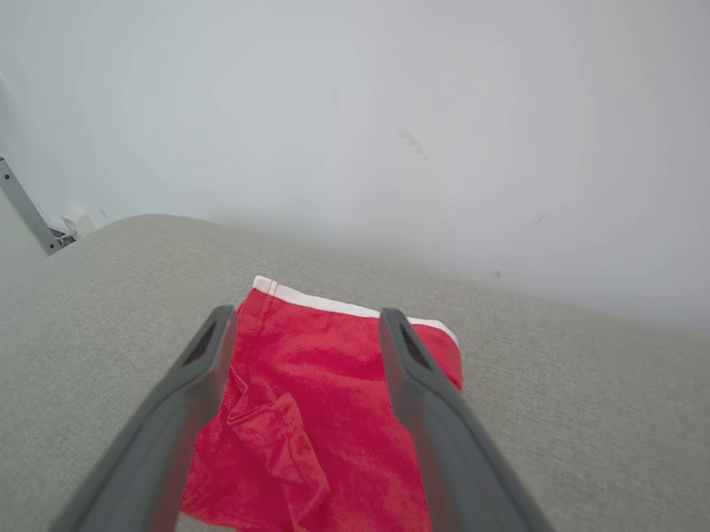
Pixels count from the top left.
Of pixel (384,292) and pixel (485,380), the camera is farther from pixel (384,292).
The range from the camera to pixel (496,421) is 22 cm.
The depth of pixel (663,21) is 31 cm.
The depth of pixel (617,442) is 21 cm.
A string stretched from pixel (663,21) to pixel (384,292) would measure 30 cm.
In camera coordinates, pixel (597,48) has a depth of 33 cm.
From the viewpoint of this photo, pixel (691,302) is 43 cm away.
